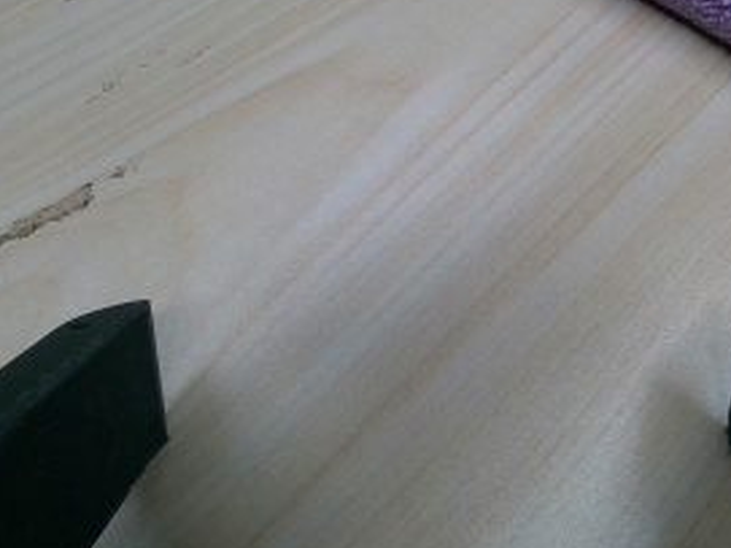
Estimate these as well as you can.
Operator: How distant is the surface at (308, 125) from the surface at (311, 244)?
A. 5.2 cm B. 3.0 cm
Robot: B
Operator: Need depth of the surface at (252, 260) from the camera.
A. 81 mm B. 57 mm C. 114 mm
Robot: C
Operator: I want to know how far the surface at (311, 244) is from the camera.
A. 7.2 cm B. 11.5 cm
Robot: B
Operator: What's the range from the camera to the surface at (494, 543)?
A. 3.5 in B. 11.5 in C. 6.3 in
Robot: A
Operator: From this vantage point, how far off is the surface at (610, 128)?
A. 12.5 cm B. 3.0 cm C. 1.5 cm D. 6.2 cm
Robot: A
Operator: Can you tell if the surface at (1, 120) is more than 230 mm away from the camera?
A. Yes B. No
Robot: B
